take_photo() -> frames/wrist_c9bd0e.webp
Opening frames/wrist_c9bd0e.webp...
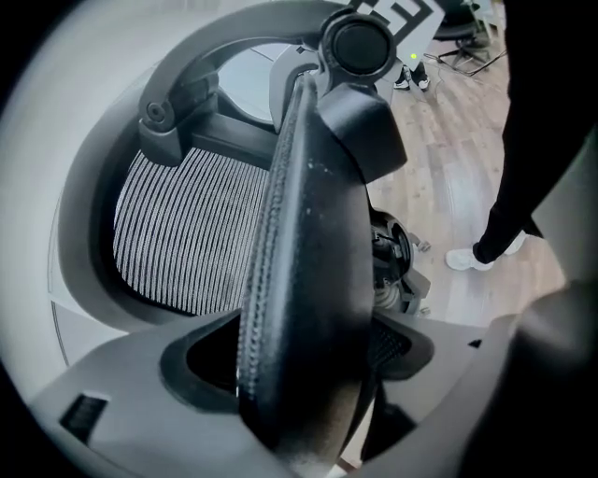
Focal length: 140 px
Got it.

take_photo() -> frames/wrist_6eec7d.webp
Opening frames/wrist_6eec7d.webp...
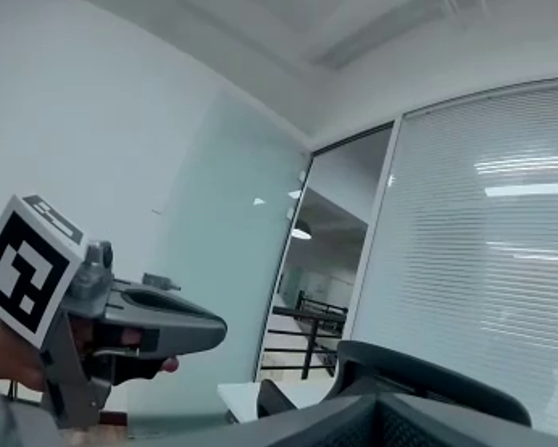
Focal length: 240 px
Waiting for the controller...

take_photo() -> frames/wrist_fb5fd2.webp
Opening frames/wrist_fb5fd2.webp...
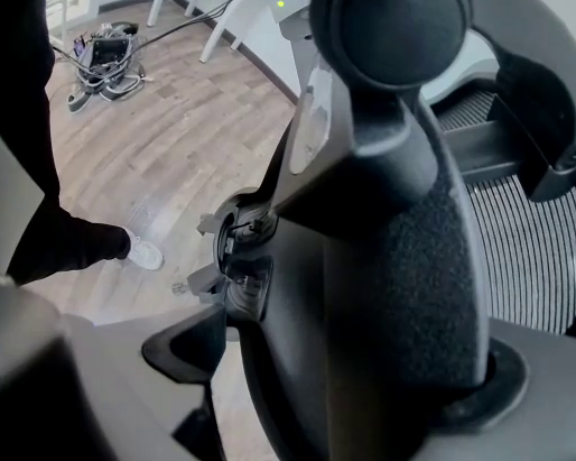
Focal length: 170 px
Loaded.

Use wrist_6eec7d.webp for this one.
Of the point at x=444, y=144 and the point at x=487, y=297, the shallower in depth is the point at x=487, y=297.
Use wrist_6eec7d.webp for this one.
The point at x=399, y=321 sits 81.5 cm from the camera.
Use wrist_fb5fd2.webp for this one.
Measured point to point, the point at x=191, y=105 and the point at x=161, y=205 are 68.9 cm apart.
